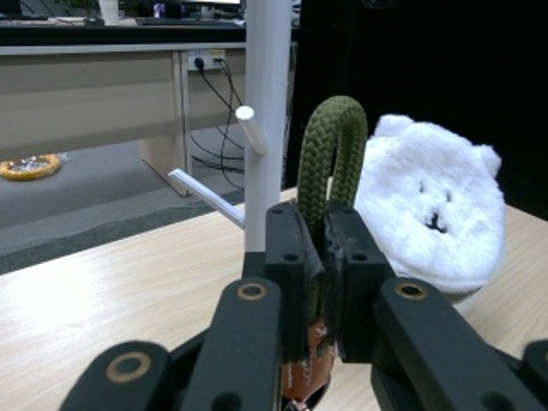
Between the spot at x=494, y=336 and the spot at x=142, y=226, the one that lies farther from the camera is the spot at x=142, y=226.
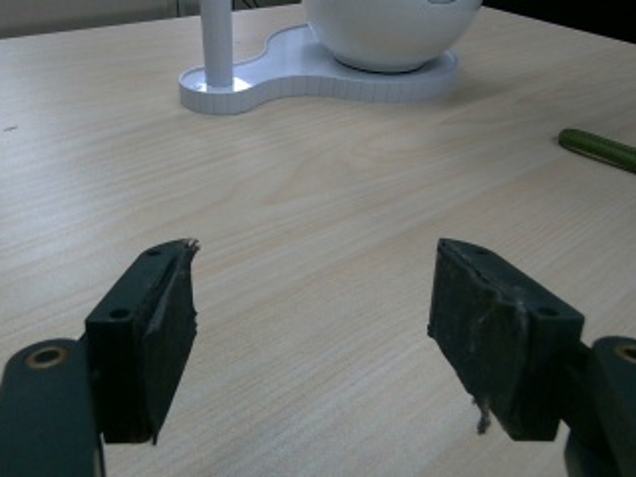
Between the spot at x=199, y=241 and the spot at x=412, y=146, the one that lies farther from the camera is the spot at x=412, y=146.
